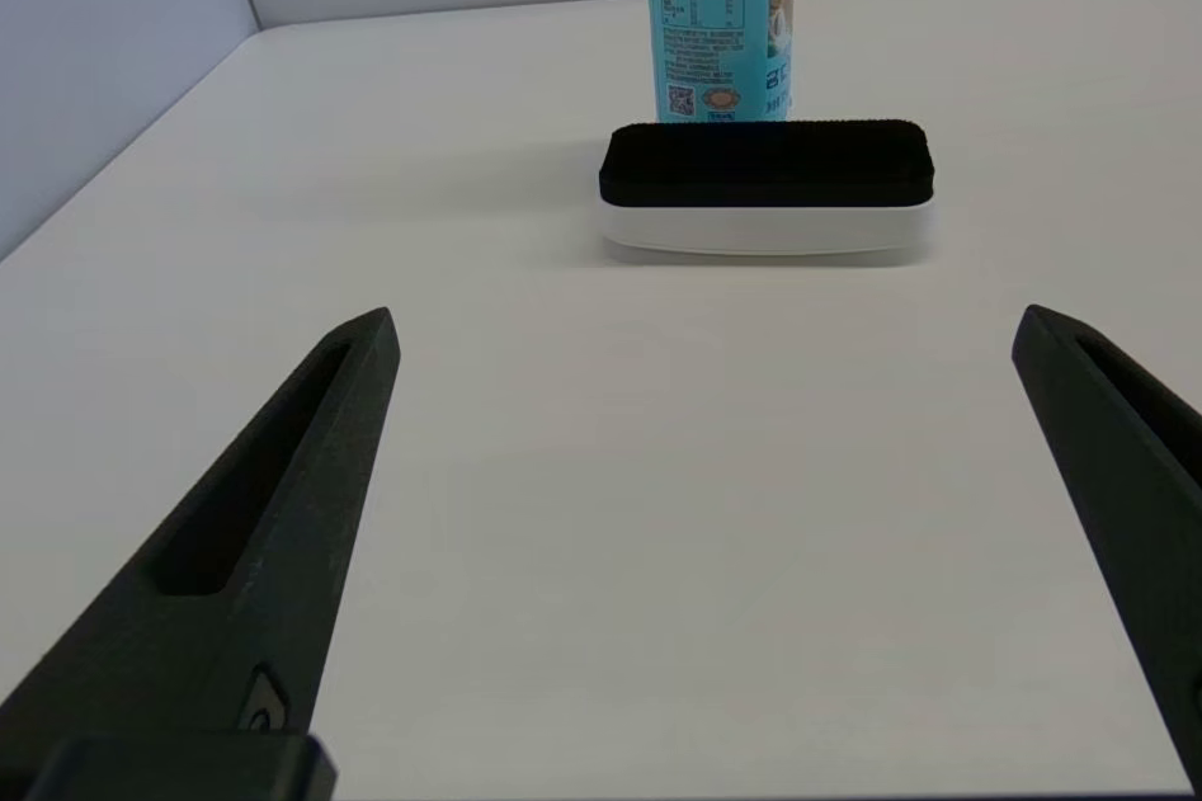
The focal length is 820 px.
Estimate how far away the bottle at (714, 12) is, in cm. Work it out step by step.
Actual span ~ 5.8 cm
Opposite edges: (650, 12), (792, 12)
Span in the image = 792 - 650 = 142 px
Depth = focal length * actual span / span in the image = 820 * 5.8 / 142 = 33.5 cm
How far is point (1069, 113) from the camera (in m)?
0.40
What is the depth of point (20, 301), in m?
0.34
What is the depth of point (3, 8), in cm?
38.2
